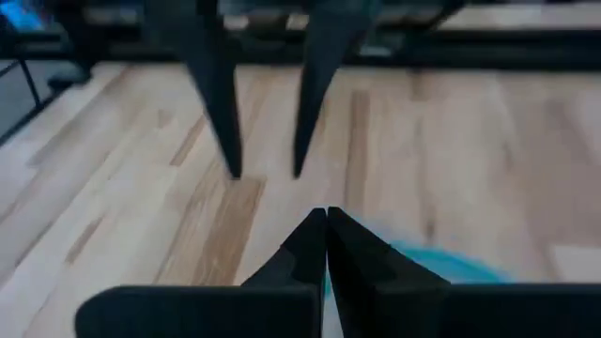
Prompt: Depth check: is the point at (196, 225) in front of the point at (51, 176) from the camera's point of view?
Response: yes

Prompt: Depth check: is the point at (401, 275) in front of the point at (201, 54) from the camera's point of view?
Response: yes

Prompt: In this picture, how far from the camera is the point at (42, 243)? Measure in cm.
Response: approximately 25.0 cm

Prompt: what depth is the point at (196, 228) at
Measure in cm.
Response: approximately 24.5 cm

Prompt: How far is the point at (196, 228) from the point at (196, 225)? Measure in cm.
Response: approximately 0.3 cm

Prompt: The point at (288, 189) is how far from the camera? Measure in cm.
Response: approximately 26.4 cm

Prompt: From the point at (42, 243), how far is the point at (51, 176)? Measure in cm.
Response: approximately 8.3 cm

